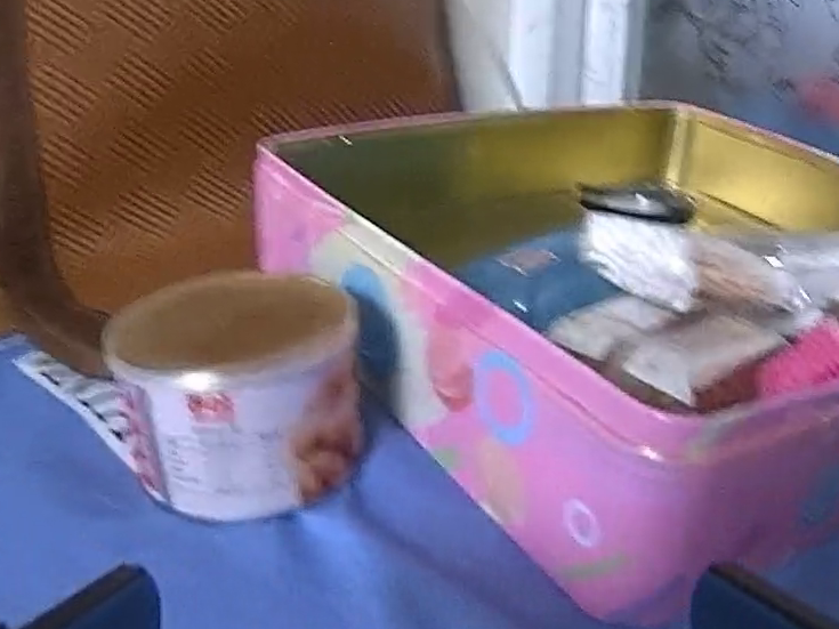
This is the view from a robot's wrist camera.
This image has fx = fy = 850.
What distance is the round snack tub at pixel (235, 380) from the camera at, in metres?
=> 0.249 m.
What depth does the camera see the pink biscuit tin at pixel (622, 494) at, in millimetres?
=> 216 mm.
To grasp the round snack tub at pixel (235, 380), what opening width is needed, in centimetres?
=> 7.8 cm.
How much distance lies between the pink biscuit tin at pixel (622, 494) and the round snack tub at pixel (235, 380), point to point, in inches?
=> 4.6 in.
